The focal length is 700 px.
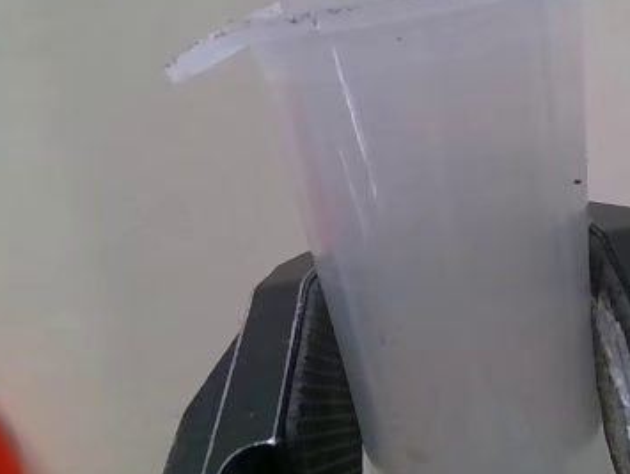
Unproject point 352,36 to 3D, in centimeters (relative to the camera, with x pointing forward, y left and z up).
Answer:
(6.7, -0.4, 1.9)

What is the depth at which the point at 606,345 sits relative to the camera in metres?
0.073

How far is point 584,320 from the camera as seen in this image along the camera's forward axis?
7.6 cm

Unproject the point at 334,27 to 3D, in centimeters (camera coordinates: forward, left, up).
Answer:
(6.8, -0.2, 2.0)

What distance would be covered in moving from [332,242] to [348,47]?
0.83 inches

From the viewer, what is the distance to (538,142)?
2.72 inches

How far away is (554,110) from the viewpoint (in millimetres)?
70

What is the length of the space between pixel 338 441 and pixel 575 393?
2.7cm

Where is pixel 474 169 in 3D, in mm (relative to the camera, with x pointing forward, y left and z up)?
(68, -16, 7)

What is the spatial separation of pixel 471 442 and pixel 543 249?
24 millimetres

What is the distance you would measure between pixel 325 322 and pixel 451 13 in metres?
0.036

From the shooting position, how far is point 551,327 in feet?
0.242

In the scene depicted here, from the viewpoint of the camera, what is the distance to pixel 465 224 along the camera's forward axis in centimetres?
6.9

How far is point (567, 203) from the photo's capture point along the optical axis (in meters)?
0.072

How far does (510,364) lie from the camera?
0.074 m

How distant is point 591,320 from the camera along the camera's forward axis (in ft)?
0.252

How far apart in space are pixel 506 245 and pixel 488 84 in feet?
0.054
